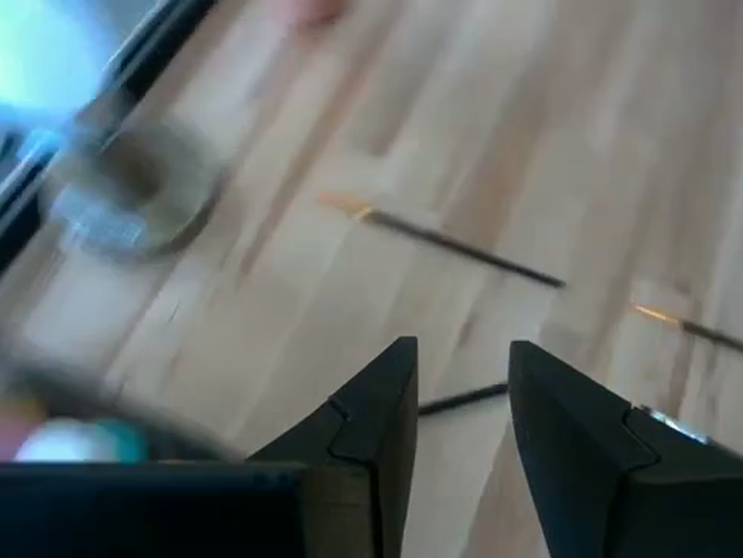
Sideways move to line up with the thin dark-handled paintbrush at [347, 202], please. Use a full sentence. The left-right offset of the thin dark-handled paintbrush at [347, 202] with respect to the end effector is 59 mm left.
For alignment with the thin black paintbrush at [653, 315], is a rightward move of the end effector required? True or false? True.
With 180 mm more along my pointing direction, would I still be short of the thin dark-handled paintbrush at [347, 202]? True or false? True.
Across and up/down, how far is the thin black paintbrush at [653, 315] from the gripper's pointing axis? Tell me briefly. Move the gripper 130 mm right and 66 mm down.
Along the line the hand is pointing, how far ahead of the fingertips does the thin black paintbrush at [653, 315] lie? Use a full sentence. Along the tool axis, the thin black paintbrush at [653, 315] sits beyond the tool tip by 181 mm.
